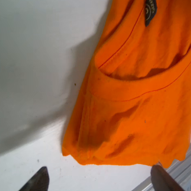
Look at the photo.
1. From where the camera stands, is the orange t-shirt at (x=152, y=91) or point (x=159, y=156) closer?
The orange t-shirt at (x=152, y=91).
2. Judge whether point (x=147, y=75) lies more than 200mm away from the camera. (yes/no)
No.
3. If you measured straight from point (x=155, y=16) to the orange t-shirt at (x=152, y=91) with a ruler, what would you get? (in millimeters)
64mm.
